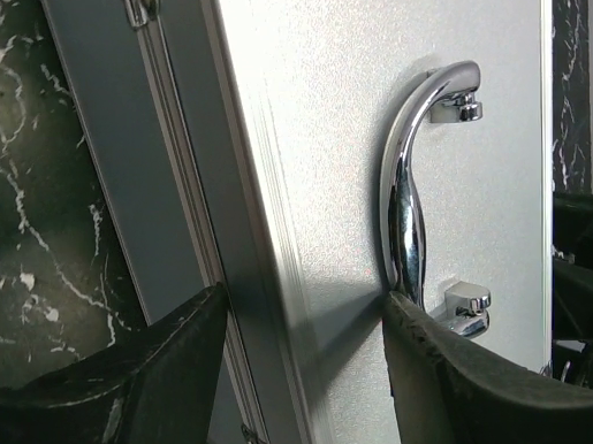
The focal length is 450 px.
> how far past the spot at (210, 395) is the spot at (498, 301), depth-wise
~6.6 centimetres
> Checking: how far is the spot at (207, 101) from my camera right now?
~11.4 centimetres
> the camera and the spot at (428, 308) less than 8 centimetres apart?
No
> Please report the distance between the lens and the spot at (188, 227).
~15.2 centimetres
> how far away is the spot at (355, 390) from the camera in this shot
~14.5 centimetres
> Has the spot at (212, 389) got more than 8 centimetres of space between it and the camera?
Yes
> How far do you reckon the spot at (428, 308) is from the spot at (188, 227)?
~9.0 centimetres
